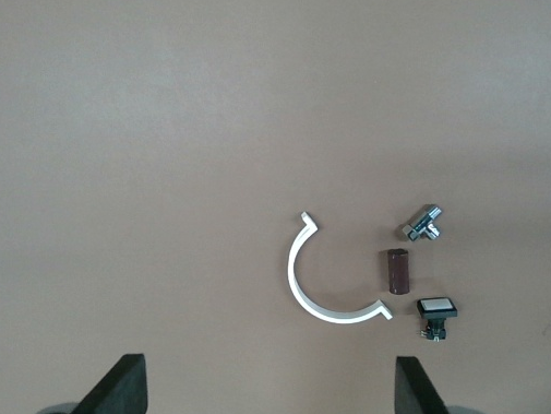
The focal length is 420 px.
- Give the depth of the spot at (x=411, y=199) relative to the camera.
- About 59.4 cm
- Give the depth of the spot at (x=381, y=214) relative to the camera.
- About 60.1 cm
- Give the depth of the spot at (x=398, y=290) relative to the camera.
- About 59.5 cm
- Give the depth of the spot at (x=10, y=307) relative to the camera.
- About 67.0 cm
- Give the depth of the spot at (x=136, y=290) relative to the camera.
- About 65.0 cm
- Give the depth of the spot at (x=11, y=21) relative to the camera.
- About 58.9 cm
